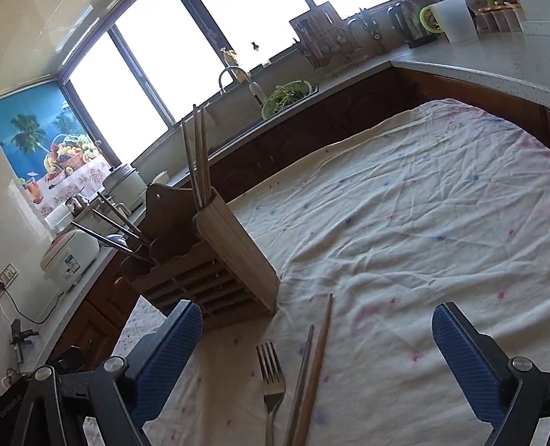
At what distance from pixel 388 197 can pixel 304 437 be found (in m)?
0.295

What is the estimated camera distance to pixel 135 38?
172.1 centimetres

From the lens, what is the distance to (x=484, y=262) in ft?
0.636

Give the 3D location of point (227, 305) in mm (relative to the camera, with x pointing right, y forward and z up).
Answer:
(-55, 317, -93)

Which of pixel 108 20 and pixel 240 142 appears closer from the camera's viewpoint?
pixel 240 142

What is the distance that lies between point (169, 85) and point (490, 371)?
7.585ft

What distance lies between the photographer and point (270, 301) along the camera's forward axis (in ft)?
1.045

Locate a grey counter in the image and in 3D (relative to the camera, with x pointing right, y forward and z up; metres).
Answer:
[521,58], at (0.457, 0.333, 0.323)

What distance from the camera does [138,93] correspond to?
1945 mm

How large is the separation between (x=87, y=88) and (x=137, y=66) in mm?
583

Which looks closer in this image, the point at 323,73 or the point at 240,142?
the point at 240,142

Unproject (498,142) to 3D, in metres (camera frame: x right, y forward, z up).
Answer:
(0.286, 0.283, 0.106)

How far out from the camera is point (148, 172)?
209.0cm

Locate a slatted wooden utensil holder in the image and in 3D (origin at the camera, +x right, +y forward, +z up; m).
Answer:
[220, 270], at (-0.056, 0.287, -0.047)

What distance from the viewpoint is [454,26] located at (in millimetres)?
632

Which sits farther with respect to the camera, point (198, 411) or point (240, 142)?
point (240, 142)

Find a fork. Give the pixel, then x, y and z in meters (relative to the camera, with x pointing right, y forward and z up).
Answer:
(271,387), at (-0.007, 0.233, -0.148)

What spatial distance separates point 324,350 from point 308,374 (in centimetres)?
2.7

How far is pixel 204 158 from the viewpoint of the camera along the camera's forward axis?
0.295m

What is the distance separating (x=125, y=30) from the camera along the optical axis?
168.8cm
